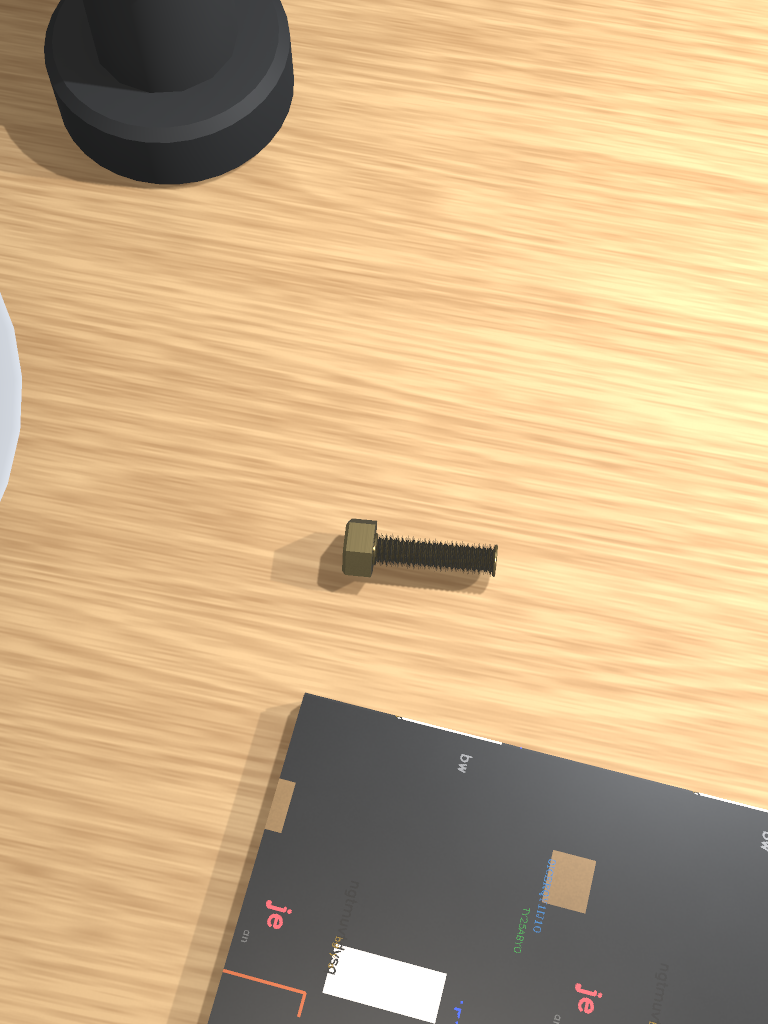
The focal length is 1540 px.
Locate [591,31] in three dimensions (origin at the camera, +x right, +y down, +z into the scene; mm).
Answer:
(87, -200, 644)

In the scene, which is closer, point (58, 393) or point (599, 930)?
point (599, 930)

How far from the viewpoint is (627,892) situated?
1.628ft

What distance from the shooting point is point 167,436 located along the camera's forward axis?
57.2cm

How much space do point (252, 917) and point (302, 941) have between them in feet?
0.058

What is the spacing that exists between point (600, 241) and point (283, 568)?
0.182m

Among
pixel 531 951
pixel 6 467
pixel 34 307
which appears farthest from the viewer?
pixel 34 307

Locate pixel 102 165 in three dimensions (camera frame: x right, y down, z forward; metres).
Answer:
(-0.112, -0.138, 0.613)

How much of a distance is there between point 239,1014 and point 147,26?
34.2 centimetres

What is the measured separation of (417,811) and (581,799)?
0.054 meters

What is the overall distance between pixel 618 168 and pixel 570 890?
288 mm

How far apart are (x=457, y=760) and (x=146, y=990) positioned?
124 millimetres

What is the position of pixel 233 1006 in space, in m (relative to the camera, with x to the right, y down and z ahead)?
(-0.047, 0.155, 0.483)

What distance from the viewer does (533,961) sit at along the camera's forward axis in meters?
0.488

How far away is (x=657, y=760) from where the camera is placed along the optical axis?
1.718ft

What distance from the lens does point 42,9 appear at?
650 millimetres

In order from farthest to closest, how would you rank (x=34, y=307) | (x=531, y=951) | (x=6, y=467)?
(x=34, y=307), (x=6, y=467), (x=531, y=951)

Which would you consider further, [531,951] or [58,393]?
[58,393]

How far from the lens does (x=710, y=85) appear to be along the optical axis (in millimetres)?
633

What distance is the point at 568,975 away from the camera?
19.15 inches

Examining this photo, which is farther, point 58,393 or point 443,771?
point 58,393

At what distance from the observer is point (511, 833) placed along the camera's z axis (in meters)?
0.504

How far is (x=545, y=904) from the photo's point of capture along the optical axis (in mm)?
495
